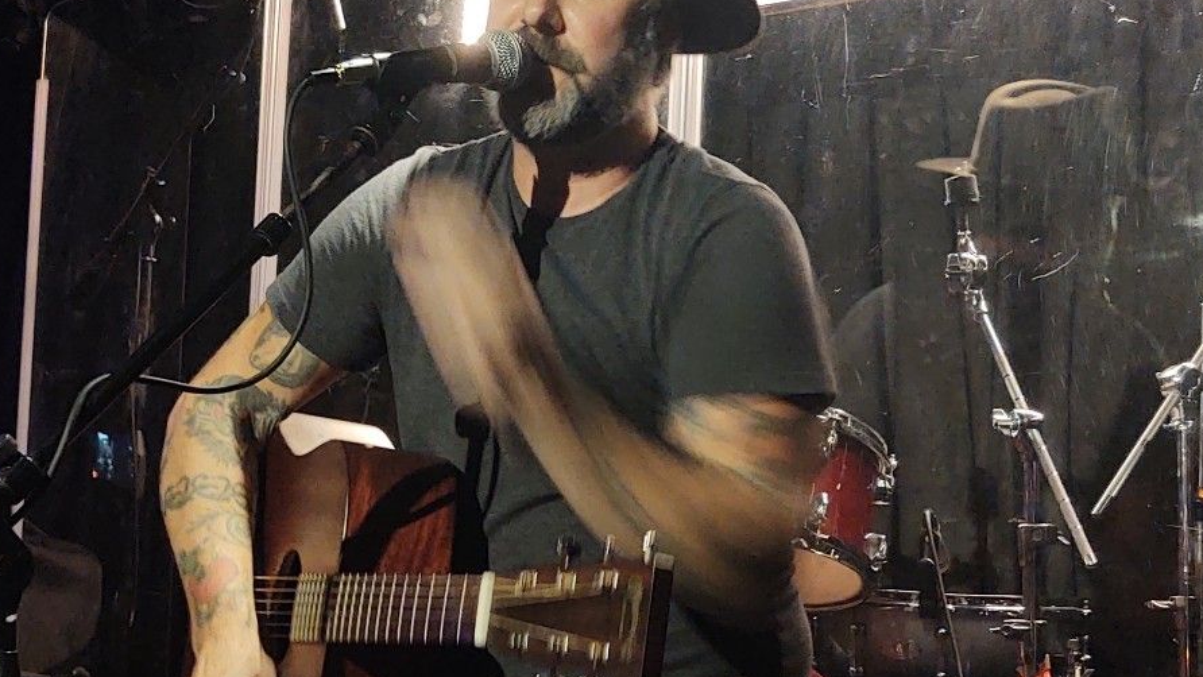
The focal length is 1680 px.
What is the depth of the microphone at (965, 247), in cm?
407.0
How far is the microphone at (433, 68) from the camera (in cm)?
223.0
